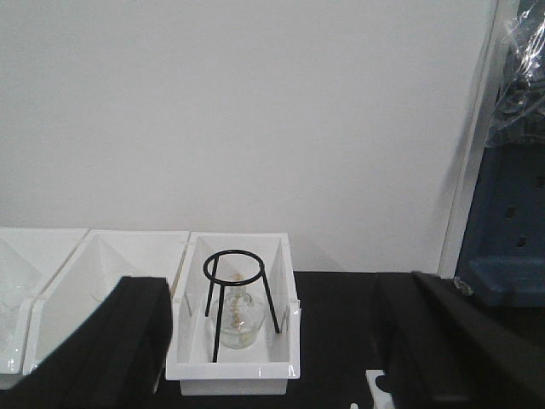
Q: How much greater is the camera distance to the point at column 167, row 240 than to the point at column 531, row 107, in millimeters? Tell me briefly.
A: 94 millimeters behind.
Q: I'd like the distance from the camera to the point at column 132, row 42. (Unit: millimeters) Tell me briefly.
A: 613 millimeters, roughly.
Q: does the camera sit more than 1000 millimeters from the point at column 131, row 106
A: no
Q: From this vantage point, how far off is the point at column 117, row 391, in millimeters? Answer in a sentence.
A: It's 70 millimeters away.
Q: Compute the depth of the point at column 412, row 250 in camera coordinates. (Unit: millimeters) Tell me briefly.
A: 767 millimeters.
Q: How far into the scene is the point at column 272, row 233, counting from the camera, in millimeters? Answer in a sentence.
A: It's roughly 684 millimeters from the lens.
